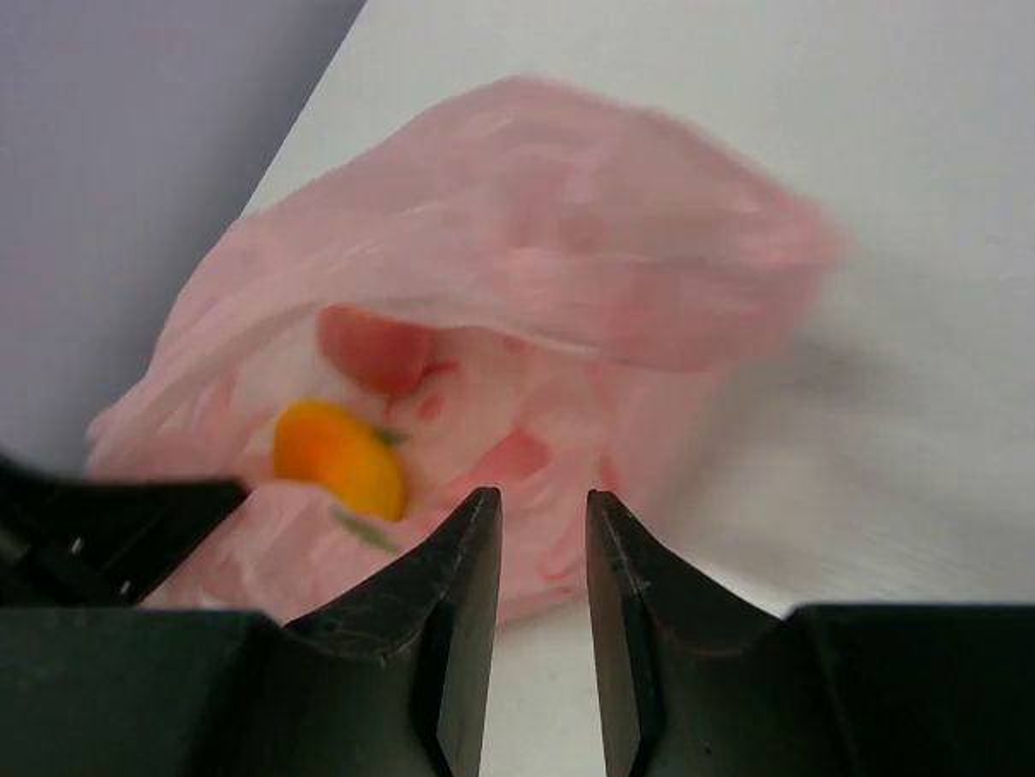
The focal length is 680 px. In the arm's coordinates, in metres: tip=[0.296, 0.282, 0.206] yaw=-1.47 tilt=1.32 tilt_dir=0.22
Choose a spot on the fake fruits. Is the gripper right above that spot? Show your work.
Fake fruits: pixel (339, 457)
Spot straight below the gripper: (730, 617)
Gap right in the image: about -0.203 m
Gap up in the image: about 0.094 m
Image right, in the arm's axes = (cos(yaw), sin(yaw)) = (cos(-1.47), sin(-1.47)) = (0.101, -0.995)
Image up, in the arm's axes = (-sin(yaw), cos(yaw)) = (0.995, 0.101)
Move = gap right * image right + gap up * image up = -0.203 * (0.101, -0.995) + 0.094 * (0.995, 0.101) = (0.073, 0.211) m
Target = tip + move = (0.296, 0.282) + (0.073, 0.211) = (0.369, 0.493) m
Distance to move = sqrt(0.073^2 + 0.211^2) = 0.223 m
Lined up (within 0.02 m)? 0.223 >= 0.02, so no
